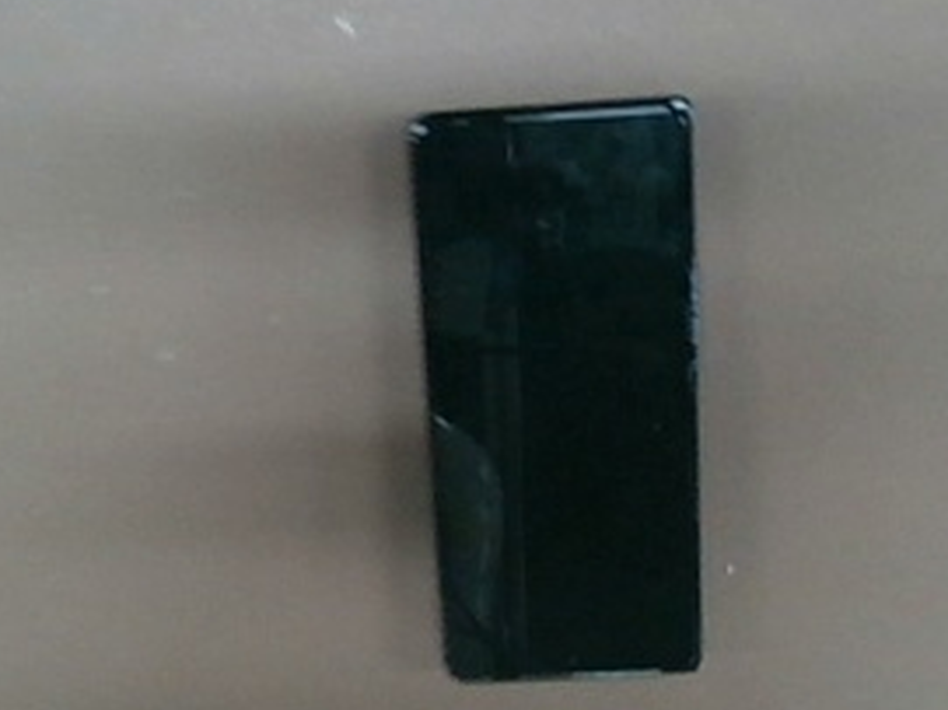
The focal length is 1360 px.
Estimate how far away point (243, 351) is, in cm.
36.2
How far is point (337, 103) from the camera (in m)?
0.34
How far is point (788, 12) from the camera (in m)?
0.34
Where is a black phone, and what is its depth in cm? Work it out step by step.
Location: (547, 211)
Opposite edges: (549, 106), (570, 675)
Span in the image = √((570 - 549)² + (675 - 106)²) = 569 px
Physical span ≈ 15.7 cm
Depth = focal length · physical span / span in the image = 1360 · 15.7 / 569 = 37.5 cm
